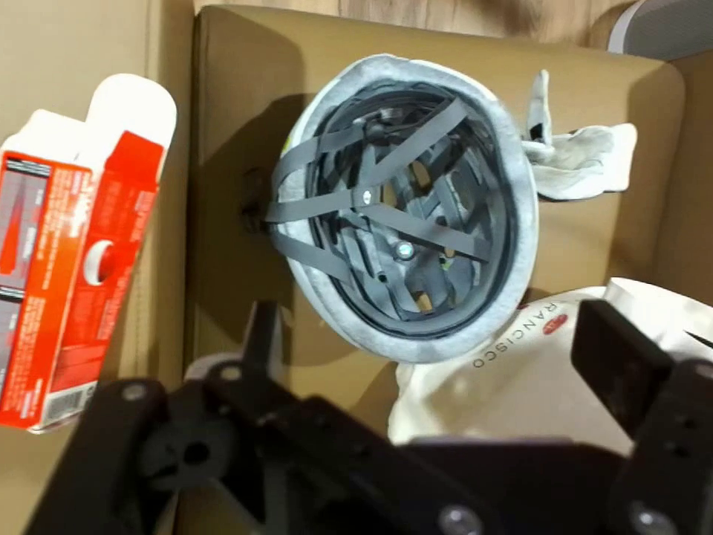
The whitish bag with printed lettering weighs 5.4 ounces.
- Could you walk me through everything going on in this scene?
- A helmet lies upside down on a brown cardboard-like surface, with its grey straps and padding showing. A pale glove and a whitish bag with printed lettering are to its right, and an open red-orange carton is on the left. Dark gripper parts stick into the lower part of the view.
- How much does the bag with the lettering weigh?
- The bag weighs 5.4 ounces.
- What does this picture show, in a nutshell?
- It is a view from above of an upturned helmet, a pale glove, a printed whitish bag and an open red-orange carton, with a dark gripper in front.
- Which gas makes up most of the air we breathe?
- Nitrogen
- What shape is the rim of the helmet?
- Roughly oval
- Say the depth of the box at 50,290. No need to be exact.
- 10 in
